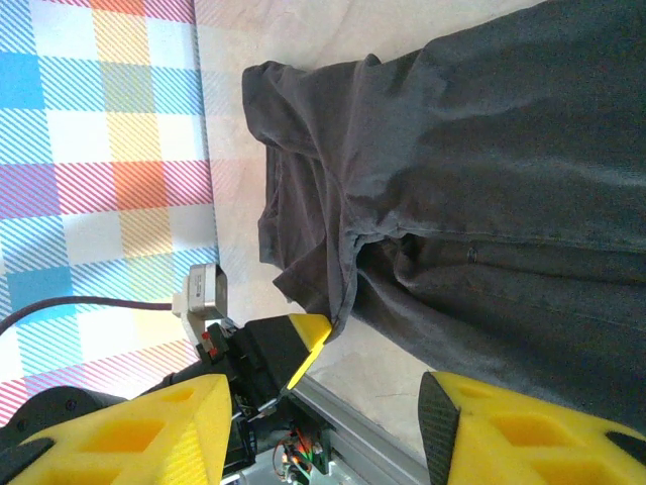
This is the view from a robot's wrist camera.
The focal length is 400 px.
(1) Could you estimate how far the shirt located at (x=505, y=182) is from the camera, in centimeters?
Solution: ~22.7 centimeters
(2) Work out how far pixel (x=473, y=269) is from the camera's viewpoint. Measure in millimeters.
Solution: ~251 millimeters
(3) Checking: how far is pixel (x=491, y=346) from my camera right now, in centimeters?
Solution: ~23.4 centimeters
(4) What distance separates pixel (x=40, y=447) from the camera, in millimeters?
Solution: ~61 millimeters
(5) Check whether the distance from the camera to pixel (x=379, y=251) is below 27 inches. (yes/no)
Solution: yes
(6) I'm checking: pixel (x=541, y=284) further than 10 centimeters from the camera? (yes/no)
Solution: yes
